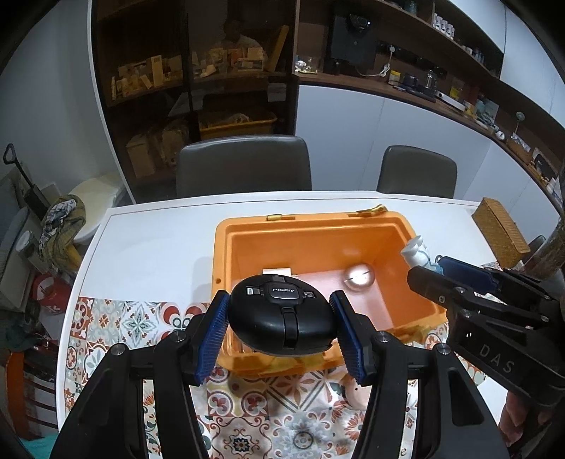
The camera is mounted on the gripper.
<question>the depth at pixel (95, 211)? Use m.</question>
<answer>0.846</answer>
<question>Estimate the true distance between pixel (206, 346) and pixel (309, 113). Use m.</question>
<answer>0.872</answer>
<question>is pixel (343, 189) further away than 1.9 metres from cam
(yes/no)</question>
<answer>no</answer>
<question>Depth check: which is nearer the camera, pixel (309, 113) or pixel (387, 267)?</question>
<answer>pixel (387, 267)</answer>
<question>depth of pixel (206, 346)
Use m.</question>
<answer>0.075</answer>
